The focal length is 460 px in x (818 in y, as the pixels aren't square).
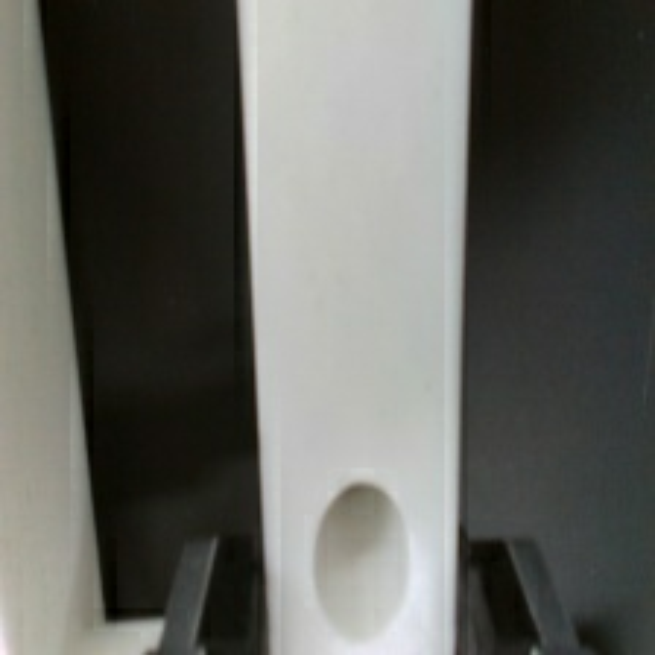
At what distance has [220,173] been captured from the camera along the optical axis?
0.103 meters

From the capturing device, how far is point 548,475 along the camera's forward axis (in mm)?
119

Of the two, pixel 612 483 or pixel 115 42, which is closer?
pixel 115 42

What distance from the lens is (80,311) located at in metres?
0.104

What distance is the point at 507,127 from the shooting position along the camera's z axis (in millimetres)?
105

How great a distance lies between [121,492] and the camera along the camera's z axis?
0.113 m

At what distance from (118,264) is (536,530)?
11.0cm

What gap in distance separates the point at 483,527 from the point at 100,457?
96 millimetres

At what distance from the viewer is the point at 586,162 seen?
107 millimetres

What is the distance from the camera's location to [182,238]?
4.14 inches

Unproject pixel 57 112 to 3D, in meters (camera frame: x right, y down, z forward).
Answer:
(-0.058, -0.025, 0.098)

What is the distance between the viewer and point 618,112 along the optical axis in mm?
106

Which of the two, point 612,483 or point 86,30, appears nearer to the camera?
point 86,30

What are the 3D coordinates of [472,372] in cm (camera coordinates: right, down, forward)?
(3.4, 0.7, 11.4)

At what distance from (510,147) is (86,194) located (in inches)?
3.75

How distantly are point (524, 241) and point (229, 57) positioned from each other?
2.82 inches

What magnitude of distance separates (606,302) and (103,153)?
119 mm

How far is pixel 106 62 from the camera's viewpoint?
9.9 centimetres

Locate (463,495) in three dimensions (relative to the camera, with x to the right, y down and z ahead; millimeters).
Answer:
(34, 25, 119)

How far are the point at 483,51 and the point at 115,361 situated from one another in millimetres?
93
